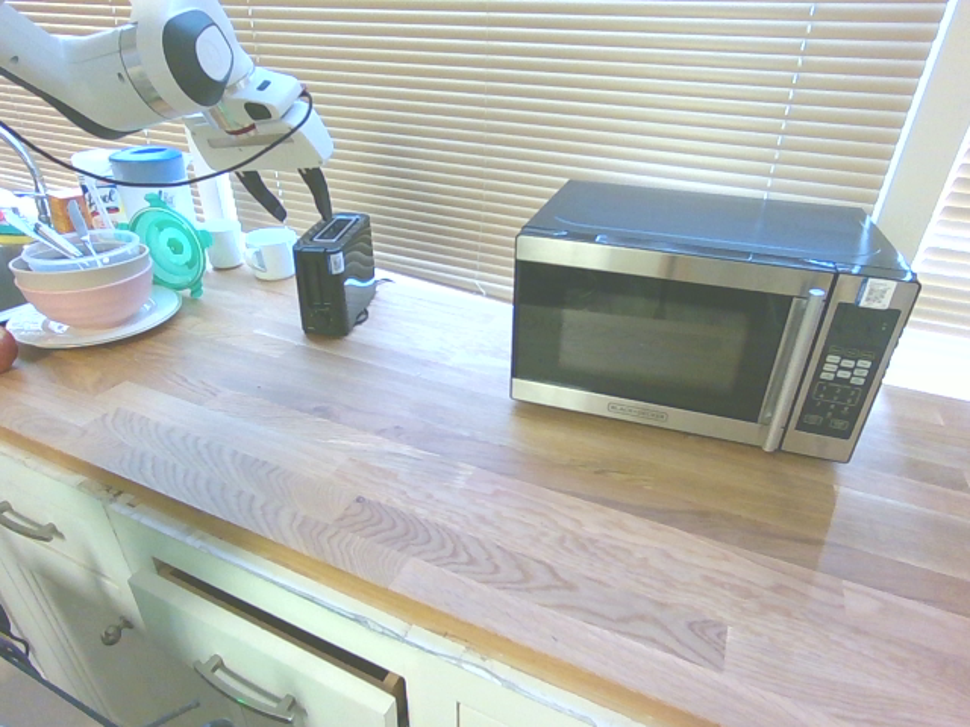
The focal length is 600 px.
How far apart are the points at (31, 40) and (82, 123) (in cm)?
9.2
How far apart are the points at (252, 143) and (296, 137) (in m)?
0.075
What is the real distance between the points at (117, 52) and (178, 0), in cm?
8.3
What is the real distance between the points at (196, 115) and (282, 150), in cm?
13.0
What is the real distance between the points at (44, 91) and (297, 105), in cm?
25.5
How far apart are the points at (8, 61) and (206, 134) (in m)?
0.270
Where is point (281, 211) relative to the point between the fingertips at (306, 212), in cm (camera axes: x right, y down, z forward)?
-4.1, -0.4, 0.7
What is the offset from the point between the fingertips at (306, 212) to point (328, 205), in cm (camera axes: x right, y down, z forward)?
4.0, -0.2, -3.4
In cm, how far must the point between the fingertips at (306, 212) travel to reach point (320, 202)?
5.7
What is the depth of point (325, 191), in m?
0.846
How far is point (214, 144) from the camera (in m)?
0.810
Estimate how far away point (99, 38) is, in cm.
60.5
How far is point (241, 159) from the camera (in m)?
0.817
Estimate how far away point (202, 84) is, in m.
0.617
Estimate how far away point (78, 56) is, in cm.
60.5
